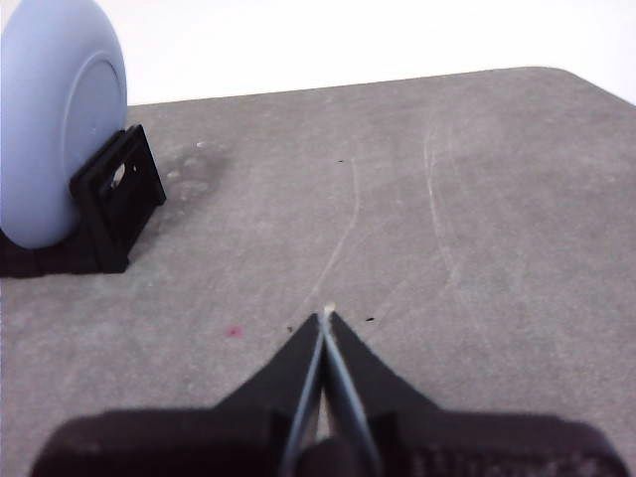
**Which way is the plate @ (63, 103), left or right of the gripper jaws?**
For the plate, it's left.

**The plate: how far above or below the gripper axis, as the wrist camera sees it? [centimeters]**
Move 4.8 cm up.

